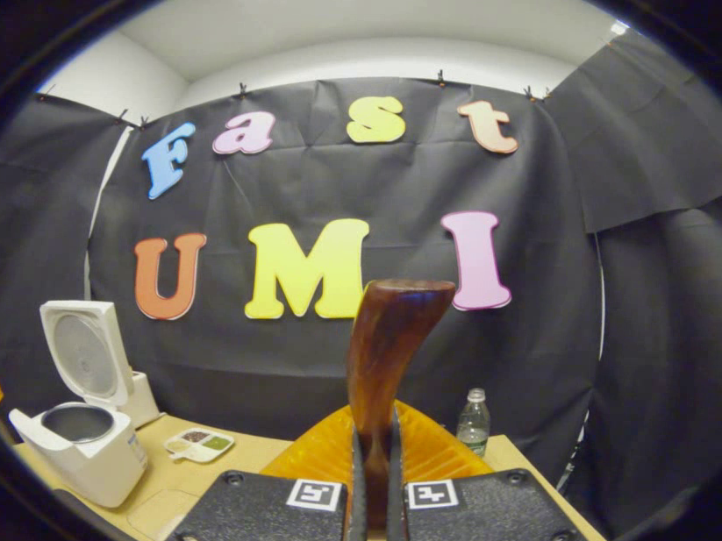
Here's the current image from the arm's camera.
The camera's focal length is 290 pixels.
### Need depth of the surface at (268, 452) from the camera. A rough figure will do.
Approximately 520 millimetres.

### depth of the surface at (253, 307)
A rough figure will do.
Approximately 759 millimetres.

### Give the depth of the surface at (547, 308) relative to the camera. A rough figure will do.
Approximately 689 millimetres.

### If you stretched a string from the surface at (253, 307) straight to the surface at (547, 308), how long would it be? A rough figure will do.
Approximately 871 millimetres.

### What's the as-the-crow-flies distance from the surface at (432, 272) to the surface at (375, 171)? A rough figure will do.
Approximately 397 millimetres.

